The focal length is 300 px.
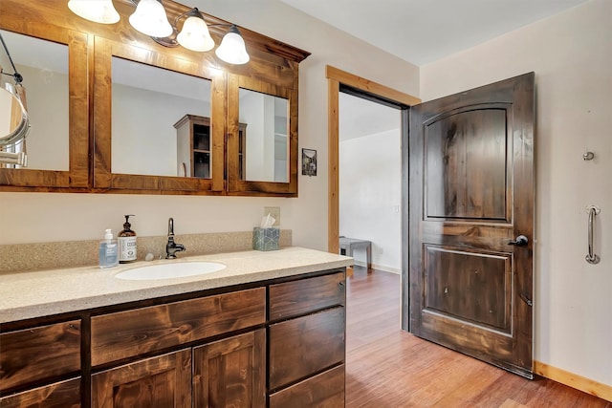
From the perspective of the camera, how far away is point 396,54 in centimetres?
251

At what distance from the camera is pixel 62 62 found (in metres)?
1.21

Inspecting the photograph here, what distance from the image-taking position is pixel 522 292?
2.02m

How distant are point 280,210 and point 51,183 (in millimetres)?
1102

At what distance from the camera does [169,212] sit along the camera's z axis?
1516mm

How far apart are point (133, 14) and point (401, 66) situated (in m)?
2.06

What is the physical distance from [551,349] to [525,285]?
1.52 ft

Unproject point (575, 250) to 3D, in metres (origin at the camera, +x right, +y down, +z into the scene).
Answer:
(1.72, 0.30, 1.91)

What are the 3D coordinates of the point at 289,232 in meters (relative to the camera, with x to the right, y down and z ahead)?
(-0.11, 0.18, 1.89)

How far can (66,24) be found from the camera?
47.4 inches

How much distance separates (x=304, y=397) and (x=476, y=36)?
2.65 meters

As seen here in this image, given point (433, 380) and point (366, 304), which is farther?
point (366, 304)

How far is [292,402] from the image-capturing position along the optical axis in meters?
1.30

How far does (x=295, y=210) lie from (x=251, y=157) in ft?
1.49

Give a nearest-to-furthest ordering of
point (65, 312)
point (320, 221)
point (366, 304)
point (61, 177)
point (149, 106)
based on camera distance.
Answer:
point (65, 312) → point (61, 177) → point (149, 106) → point (320, 221) → point (366, 304)

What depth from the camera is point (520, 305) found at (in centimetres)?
202

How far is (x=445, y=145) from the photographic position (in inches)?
95.0

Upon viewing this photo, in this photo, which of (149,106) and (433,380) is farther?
(433,380)

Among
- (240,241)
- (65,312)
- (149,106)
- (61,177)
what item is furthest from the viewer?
(240,241)

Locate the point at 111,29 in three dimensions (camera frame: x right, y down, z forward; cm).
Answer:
(-84, -75, 129)

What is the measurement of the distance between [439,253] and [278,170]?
154cm

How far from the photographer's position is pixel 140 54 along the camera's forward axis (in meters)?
1.37

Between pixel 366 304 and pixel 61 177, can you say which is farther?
pixel 366 304
